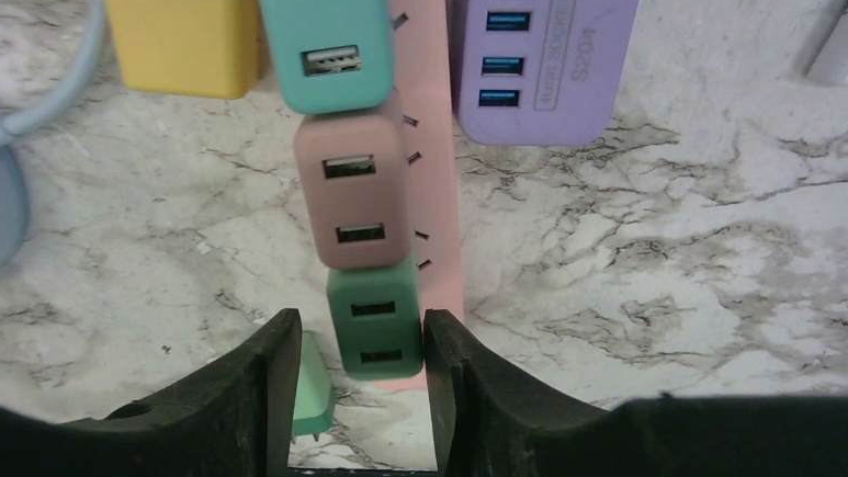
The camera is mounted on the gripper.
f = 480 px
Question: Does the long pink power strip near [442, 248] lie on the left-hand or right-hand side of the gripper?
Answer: right

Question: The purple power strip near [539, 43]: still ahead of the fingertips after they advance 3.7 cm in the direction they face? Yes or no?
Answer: yes

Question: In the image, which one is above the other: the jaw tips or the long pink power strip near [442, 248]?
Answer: the long pink power strip near [442, 248]

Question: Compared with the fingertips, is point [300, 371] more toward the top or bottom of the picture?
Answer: bottom

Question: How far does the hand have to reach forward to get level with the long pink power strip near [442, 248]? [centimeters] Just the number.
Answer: 3.5

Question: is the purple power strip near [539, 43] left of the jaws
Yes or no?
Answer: no

